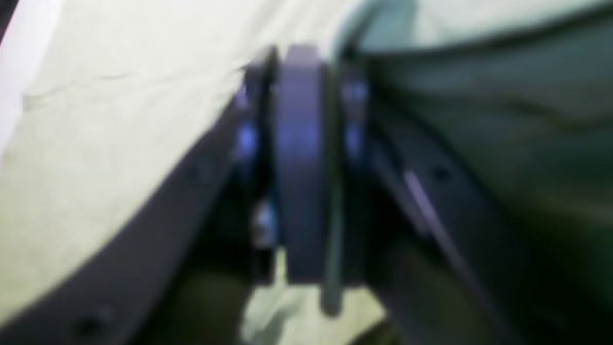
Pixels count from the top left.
please estimate depth for the point at (98,76)
In centimeters, please. Round it. Write numbers in words. forty-one centimetres
please estimate depth for the point at (9,265)
In centimeters, please. Round it. Write numbers in words. forty centimetres
please estimate depth for the point at (29,127)
In centimeters, please. Round it. Write numbers in words. forty-seven centimetres
please estimate depth for the point at (165,10)
In centimeters, please. Round it. Write numbers in words. thirty-seven centimetres
please estimate depth for the point at (326,241)
In centimeters, please. Round it. Write numbers in words. nine centimetres
please estimate depth for the point at (464,68)
In centimeters, please. Round it. Write numbers in words. eleven centimetres
If I'm looking through this camera, how far away is the point at (140,279) (centimeters)? Round it. Write numbers in words. seven centimetres
